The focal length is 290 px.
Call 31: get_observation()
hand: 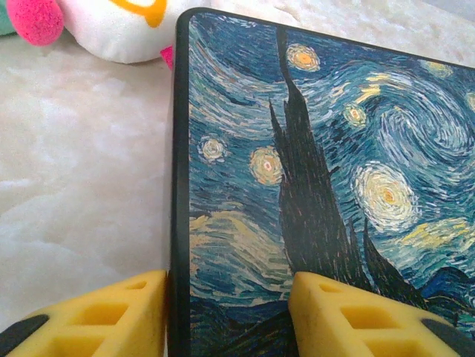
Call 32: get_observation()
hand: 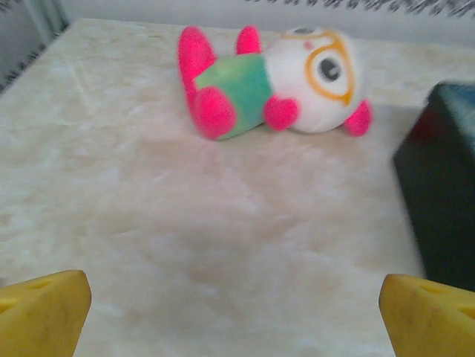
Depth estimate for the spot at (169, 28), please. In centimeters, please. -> around 46.3 centimeters
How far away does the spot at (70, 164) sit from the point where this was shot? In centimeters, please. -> around 28.6 centimeters
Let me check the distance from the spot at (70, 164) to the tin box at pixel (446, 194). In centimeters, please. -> around 32.2 centimeters
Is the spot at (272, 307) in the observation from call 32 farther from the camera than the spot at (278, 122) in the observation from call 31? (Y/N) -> Y
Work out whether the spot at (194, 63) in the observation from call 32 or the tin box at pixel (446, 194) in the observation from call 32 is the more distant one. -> the spot at (194, 63) in the observation from call 32
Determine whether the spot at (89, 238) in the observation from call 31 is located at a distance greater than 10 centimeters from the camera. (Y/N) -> Y
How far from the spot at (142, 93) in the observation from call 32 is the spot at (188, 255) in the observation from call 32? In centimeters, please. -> around 22.3 centimeters
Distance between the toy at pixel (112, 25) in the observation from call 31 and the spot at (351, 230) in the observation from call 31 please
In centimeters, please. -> around 16.6 centimeters
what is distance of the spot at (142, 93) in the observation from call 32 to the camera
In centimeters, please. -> around 35.8 centimeters
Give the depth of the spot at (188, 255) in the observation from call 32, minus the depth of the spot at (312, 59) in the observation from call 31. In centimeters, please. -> 8.8 centimeters
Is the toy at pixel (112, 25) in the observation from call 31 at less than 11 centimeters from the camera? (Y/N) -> N
